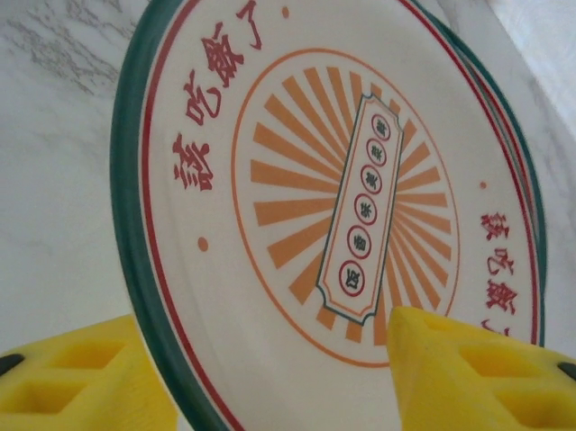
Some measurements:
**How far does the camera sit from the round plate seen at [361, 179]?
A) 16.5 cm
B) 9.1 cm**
A

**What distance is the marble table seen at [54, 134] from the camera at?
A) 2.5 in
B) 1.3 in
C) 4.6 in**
C

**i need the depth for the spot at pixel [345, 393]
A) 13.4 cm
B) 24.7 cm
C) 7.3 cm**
A

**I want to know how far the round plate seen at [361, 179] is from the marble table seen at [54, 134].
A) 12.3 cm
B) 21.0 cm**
A

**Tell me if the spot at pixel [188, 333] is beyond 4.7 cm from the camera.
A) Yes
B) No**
A

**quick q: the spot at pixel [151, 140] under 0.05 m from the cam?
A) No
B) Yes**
A

